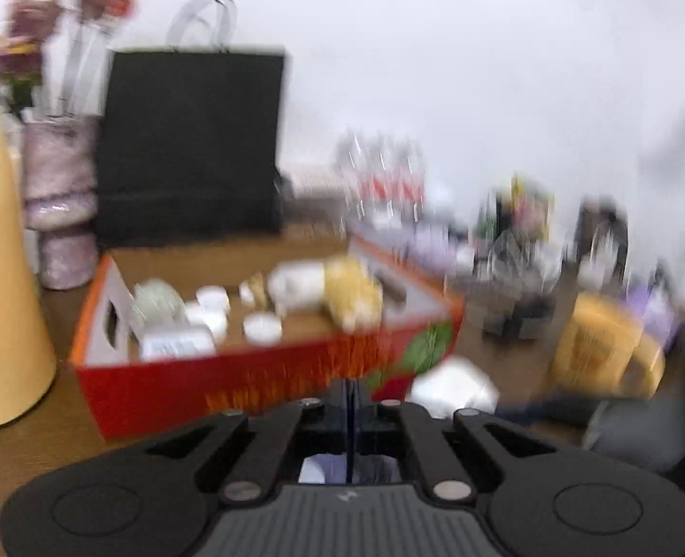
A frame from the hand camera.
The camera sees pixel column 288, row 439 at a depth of 0.078 m.
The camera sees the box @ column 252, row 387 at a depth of 0.242 m.
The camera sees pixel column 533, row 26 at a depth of 0.654 m.
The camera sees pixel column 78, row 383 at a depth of 0.247 m.
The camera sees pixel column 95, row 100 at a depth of 0.382 m.
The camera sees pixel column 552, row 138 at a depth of 0.832 m.
